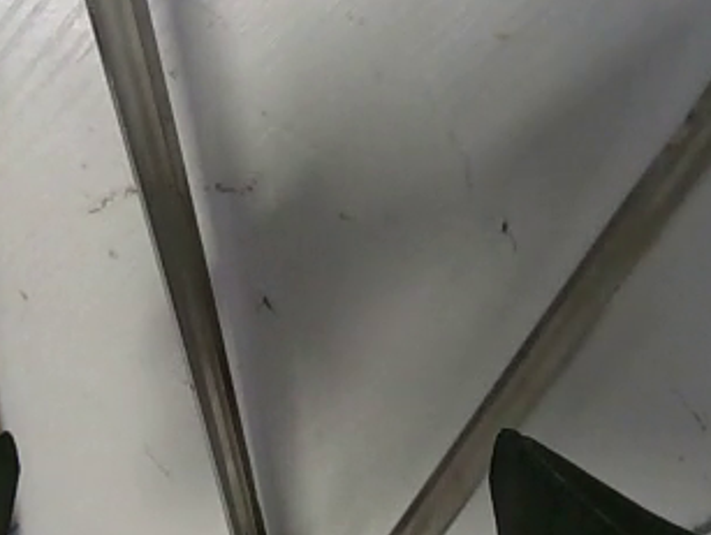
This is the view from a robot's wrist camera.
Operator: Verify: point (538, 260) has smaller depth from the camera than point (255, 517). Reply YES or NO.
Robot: YES
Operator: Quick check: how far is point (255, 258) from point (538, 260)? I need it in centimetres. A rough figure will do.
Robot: 6
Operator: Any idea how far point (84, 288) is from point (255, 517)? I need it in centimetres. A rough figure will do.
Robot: 7
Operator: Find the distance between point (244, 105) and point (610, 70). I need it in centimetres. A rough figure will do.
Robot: 6
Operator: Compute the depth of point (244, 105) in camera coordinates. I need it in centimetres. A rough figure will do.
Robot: 17
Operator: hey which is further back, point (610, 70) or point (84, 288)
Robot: point (84, 288)
